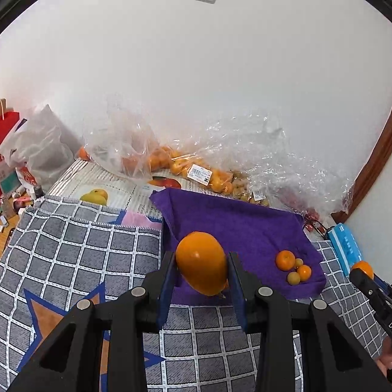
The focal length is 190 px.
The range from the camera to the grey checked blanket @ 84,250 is 9.4 inches.
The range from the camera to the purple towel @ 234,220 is 15.5 inches.
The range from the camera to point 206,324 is 8.2 inches.
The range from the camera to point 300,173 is 15.8 inches.
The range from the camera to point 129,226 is 11.8 inches.
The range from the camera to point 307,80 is 14.9 inches.
